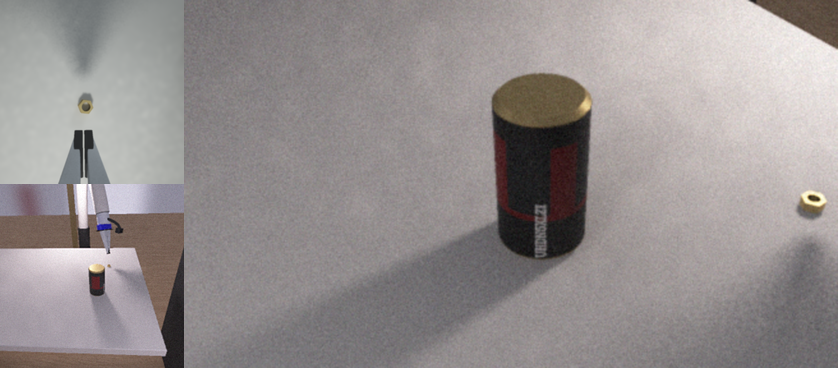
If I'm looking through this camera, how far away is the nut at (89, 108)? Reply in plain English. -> Relative to the camera, the nut at (89, 108) sits at a depth of 173 millimeters.
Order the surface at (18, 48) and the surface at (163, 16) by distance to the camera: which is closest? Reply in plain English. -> Of the surface at (18, 48) and the surface at (163, 16), the lower depth value goes to the surface at (18, 48).
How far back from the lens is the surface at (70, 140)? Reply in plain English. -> The surface at (70, 140) is at a depth of 173 millimeters.
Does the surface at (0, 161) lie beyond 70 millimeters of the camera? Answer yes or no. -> yes
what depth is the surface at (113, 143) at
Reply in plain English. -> The surface at (113, 143) sits 189 millimeters from the camera.
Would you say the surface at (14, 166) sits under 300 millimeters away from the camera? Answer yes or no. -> yes
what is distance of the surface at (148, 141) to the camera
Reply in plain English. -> Along the camera's viewing axis, the surface at (148, 141) is 204 millimeters out.
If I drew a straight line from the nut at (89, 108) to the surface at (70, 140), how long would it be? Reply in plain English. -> The direct distance between the nut at (89, 108) and the surface at (70, 140) works out to 46 millimeters.
